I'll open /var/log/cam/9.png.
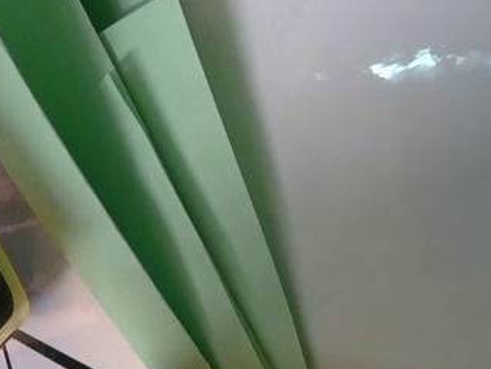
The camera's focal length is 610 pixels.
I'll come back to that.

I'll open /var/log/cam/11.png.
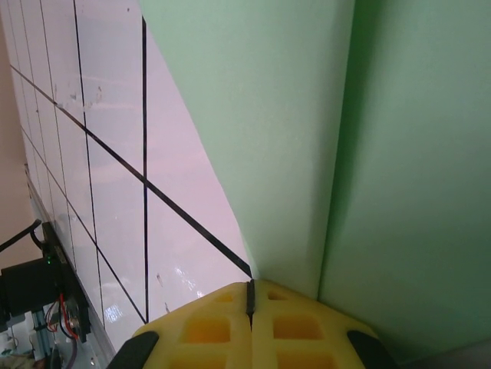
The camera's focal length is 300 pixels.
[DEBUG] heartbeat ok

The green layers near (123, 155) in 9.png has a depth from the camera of 80 millimeters.
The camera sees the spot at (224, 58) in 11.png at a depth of 87 millimeters.
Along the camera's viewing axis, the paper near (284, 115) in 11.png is 74 millimeters out.
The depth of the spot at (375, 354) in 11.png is 55 millimeters.
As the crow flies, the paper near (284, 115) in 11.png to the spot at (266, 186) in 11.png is 20 millimeters.
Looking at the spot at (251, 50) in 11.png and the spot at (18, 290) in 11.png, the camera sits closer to the spot at (251, 50) in 11.png.
